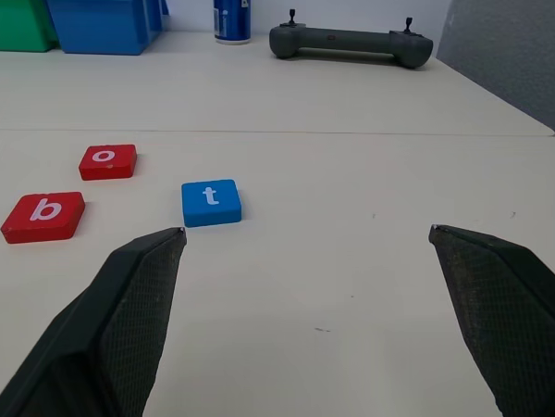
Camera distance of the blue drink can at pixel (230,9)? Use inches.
The camera is 22.1 in from the blue drink can at pixel (230,9).
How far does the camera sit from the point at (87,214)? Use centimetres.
Its depth is about 20.4 cm.
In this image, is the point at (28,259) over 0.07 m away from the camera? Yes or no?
Yes.
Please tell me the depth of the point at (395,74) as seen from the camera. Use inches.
It's 19.7 in away.
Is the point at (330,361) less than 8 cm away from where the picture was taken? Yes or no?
No.
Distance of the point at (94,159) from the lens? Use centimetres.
Looks like 23.4 cm.
